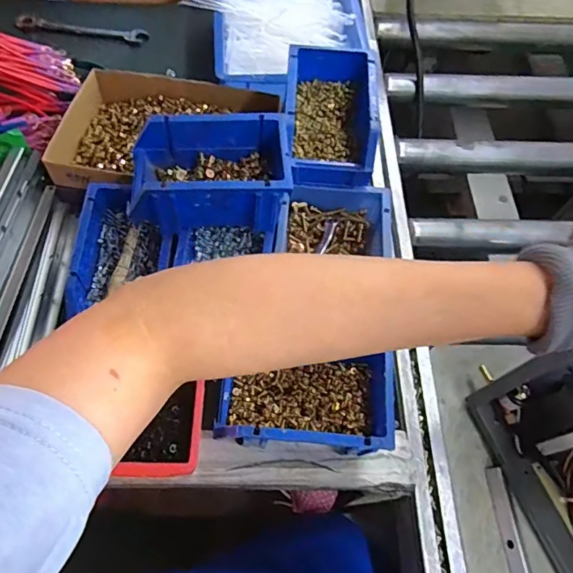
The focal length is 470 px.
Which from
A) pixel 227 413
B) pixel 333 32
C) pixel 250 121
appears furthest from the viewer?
pixel 333 32

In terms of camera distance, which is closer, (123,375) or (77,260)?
(123,375)

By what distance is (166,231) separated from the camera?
472 mm

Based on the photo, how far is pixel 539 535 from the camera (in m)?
0.46

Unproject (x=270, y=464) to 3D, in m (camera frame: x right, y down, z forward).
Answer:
(-0.016, 0.172, 0.448)

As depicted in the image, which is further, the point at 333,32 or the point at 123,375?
the point at 333,32

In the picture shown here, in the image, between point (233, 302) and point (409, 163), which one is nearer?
point (233, 302)

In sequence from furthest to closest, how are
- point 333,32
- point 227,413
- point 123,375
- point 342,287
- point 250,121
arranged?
point 333,32
point 250,121
point 227,413
point 342,287
point 123,375

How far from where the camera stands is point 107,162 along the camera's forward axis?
582 millimetres

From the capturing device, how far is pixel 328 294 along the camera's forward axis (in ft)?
0.76

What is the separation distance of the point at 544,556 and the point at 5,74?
846 millimetres

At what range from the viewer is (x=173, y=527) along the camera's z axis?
2.561ft

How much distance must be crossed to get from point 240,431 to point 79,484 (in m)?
0.23

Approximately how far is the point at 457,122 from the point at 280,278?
0.97 metres

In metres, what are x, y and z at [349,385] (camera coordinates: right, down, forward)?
(0.062, 0.100, 0.468)

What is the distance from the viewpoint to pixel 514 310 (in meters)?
0.22

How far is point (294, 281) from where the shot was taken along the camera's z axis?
23.5 cm

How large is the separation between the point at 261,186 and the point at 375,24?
0.59m

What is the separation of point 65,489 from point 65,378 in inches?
1.94

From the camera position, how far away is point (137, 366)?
0.21m

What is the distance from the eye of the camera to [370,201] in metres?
0.55

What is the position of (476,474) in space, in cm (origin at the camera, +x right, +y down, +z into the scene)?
(19.5, 19.4, 48.8)

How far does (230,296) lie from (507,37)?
0.93 meters
